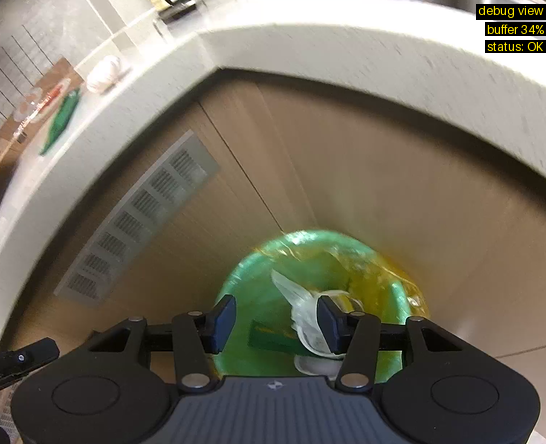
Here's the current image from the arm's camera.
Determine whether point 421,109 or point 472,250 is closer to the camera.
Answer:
point 421,109
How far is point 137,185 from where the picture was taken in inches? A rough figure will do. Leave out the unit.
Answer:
12
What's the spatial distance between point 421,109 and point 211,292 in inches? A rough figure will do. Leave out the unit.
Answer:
19
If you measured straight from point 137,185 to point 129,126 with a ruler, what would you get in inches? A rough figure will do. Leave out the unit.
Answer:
4
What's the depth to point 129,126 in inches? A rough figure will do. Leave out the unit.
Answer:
10
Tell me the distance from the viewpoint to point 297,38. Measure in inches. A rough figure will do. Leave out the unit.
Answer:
7
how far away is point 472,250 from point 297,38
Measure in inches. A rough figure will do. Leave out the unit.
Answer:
10
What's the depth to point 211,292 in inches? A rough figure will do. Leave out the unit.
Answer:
20
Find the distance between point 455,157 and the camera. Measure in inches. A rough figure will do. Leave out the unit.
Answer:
6
